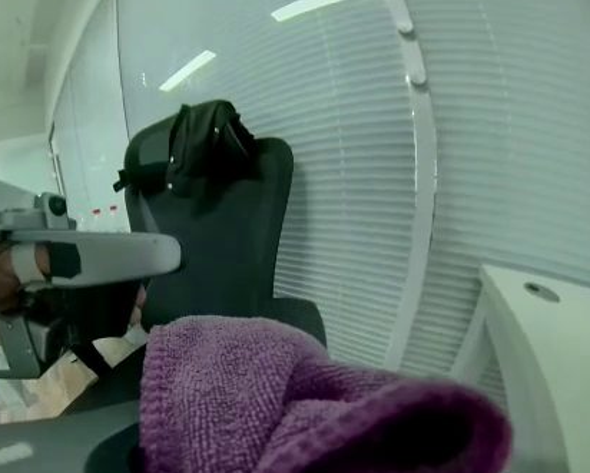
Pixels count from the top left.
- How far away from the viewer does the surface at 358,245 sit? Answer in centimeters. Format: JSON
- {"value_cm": 54.0}
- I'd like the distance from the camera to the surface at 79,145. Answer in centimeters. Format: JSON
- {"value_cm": 125.0}
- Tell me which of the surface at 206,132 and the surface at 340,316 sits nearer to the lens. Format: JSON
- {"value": "surface at 206,132"}
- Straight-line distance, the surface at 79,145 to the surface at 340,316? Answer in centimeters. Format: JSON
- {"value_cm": 229.7}
